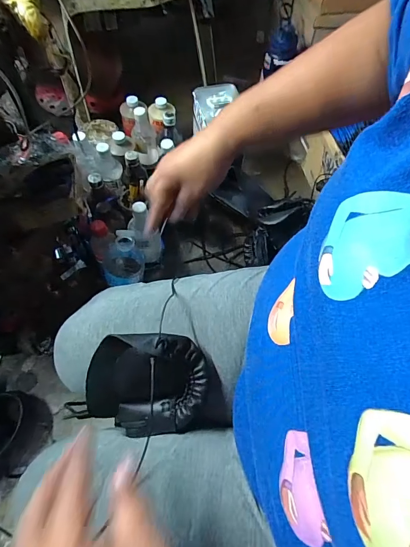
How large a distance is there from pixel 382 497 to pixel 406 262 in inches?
3.52

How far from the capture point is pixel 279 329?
0.748 feet

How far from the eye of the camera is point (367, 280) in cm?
15.2

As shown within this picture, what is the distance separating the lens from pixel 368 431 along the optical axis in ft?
0.448

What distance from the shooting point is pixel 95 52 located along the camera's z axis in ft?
2.986

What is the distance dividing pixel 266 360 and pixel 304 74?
262 mm

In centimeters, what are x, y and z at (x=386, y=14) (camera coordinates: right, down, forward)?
(15.6, -22.2, 27.7)

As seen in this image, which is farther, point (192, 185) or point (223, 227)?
point (223, 227)

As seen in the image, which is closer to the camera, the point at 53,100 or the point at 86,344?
the point at 86,344

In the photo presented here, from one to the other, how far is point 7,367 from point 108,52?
0.863 meters

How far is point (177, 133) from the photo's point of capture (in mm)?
867

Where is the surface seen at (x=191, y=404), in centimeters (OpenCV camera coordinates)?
(-1.2, 12.4, 33.9)

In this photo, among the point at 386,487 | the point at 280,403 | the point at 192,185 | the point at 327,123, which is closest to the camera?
the point at 386,487

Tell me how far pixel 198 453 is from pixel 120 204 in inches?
23.64

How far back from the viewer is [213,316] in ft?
1.167

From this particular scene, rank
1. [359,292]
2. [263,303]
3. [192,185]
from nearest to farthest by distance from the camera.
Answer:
1. [359,292]
2. [263,303]
3. [192,185]

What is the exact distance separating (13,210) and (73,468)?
420 mm

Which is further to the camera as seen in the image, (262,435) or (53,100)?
(53,100)

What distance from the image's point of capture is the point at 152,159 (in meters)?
0.946

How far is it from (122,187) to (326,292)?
0.730 metres

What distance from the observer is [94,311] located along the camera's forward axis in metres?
0.380

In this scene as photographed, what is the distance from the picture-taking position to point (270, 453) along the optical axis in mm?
213

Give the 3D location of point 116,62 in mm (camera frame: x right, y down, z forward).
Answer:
(-257, -615, 981)
